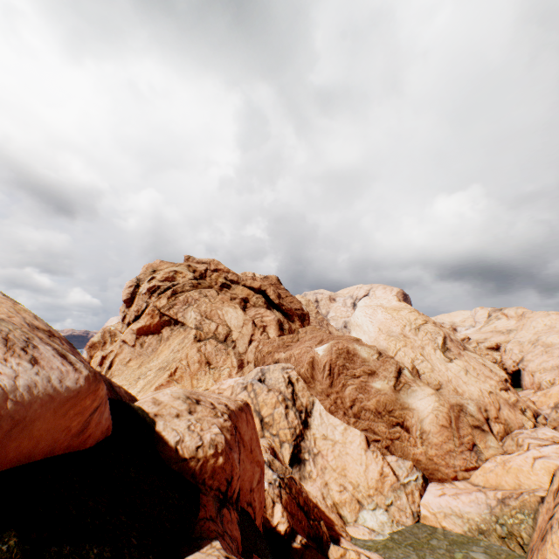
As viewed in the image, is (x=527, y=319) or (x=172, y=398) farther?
(x=527, y=319)

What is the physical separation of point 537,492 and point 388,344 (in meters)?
19.2

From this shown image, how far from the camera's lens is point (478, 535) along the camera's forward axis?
18.7m

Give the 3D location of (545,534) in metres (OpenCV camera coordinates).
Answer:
(12.06, 11.58, 12.67)

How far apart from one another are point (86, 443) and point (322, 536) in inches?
705

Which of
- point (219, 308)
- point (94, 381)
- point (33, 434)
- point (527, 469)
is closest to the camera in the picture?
point (33, 434)

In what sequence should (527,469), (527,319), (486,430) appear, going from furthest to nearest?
(527,319)
(486,430)
(527,469)

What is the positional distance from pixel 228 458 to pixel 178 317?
34.3 metres

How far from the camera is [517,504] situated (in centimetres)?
1773

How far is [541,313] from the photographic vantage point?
2544 inches

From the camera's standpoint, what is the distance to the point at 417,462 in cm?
2427

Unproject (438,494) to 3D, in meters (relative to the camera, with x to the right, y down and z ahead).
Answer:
(12.47, 16.93, 21.98)

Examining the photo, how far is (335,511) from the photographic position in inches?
811

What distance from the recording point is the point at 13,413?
3.29 meters

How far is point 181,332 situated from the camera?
3794 cm

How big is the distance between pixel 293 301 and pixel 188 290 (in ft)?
70.9

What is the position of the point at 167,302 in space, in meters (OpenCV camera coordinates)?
(-15.77, 3.25, 39.28)

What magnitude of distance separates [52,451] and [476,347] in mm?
79796

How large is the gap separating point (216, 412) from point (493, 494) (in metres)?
22.9

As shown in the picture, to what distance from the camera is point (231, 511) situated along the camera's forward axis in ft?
20.9

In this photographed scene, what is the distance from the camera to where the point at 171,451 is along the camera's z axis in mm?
6098

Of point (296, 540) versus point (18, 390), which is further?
point (296, 540)

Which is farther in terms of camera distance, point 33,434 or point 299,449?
point 299,449
